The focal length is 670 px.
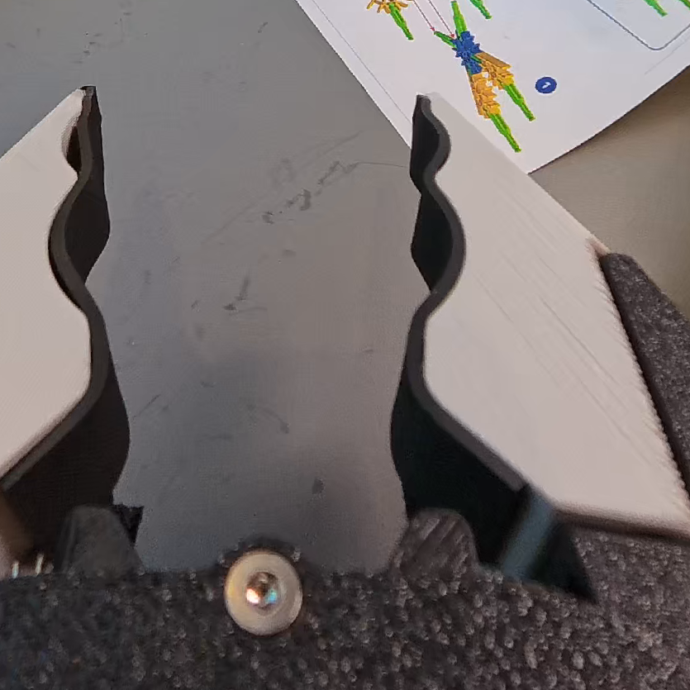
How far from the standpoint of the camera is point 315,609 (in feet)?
0.191

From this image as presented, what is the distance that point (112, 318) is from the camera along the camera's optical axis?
0.194 metres

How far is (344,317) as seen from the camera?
0.198m

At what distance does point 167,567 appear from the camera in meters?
0.175

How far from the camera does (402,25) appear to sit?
0.239m

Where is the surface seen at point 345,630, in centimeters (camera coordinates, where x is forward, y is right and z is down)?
(5.8, -0.1, 2.0)

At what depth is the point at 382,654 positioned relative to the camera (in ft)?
0.186

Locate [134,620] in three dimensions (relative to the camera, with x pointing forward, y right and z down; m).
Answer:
(0.056, -0.016, 0.020)

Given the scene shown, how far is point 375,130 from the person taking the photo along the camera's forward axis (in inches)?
8.71

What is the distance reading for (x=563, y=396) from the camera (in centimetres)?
8.0

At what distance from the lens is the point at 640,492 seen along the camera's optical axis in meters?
0.073
